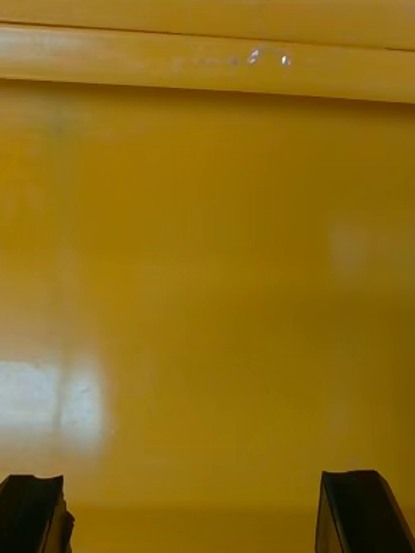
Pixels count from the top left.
Pick the nearer of pixel x=405, y=452 and the bin located at x=215, y=255.
Answer: The bin located at x=215, y=255
Pixel x=6, y=287 is how far from the camera? Report lengths in inches. Roughly is fine.
Answer: 10 inches
Can you measure the bin located at x=215, y=255 to pixel x=340, y=120? Report lengths in inches. Roughly is fine.
Answer: 3 inches
Tell me the distance between the camera and pixel x=167, y=353. Report lengths in inches. Roughly is fine.
Answer: 11 inches
Pixel x=340, y=344: less than 27 inches from camera?
Answer: Yes
Pixel x=110, y=160 is less than 20 inches from camera, true?
Answer: Yes
Straight-line distance, pixel x=167, y=353 to pixel x=340, y=344? Report lengths in inches. Roughly is fine.
Answer: 3 inches
Need depth of pixel x=173, y=303 from the camera. Report lengths in inches. Roughly is fine.
Answer: 10 inches
